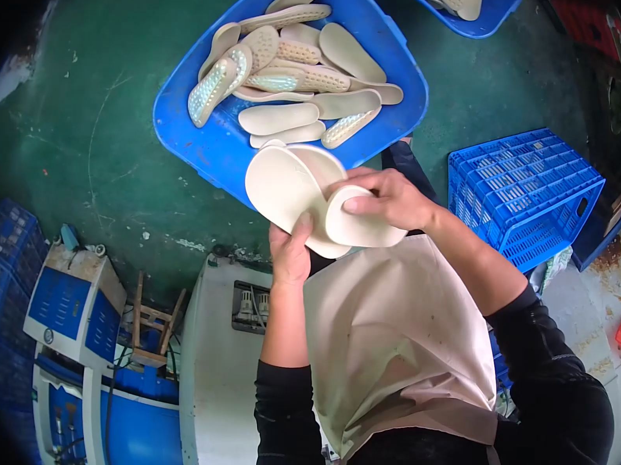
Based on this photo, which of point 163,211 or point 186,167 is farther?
point 163,211

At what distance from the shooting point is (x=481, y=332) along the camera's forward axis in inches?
13.65

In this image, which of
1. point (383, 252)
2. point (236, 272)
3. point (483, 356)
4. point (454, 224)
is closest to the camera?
point (454, 224)

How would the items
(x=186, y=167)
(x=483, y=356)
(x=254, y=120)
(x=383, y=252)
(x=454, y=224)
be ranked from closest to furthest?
(x=454, y=224), (x=483, y=356), (x=383, y=252), (x=254, y=120), (x=186, y=167)

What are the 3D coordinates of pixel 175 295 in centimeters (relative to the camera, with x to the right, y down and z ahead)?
(-88.9, 40.5, 136.3)

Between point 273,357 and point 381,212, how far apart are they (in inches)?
10.86

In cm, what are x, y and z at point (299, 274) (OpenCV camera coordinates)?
(-1.8, 6.7, 38.0)

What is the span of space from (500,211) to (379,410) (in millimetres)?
632

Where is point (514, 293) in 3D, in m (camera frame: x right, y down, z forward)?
(0.282, 0.083, 0.238)

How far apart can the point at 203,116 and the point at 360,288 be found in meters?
0.575

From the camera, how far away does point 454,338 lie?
369mm

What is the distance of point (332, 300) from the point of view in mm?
499

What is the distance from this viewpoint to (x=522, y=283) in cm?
23.5

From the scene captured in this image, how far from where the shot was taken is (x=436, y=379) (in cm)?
33.1

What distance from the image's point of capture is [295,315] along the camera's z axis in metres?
0.374

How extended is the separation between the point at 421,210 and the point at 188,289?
137.7 centimetres

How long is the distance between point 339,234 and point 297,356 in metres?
0.211

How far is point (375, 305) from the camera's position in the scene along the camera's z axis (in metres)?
0.446

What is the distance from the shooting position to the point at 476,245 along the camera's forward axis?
0.893 ft

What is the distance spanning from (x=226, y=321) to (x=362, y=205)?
729mm

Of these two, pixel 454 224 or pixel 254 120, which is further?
pixel 254 120

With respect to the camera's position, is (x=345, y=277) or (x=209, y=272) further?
(x=209, y=272)

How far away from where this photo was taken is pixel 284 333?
1.175ft
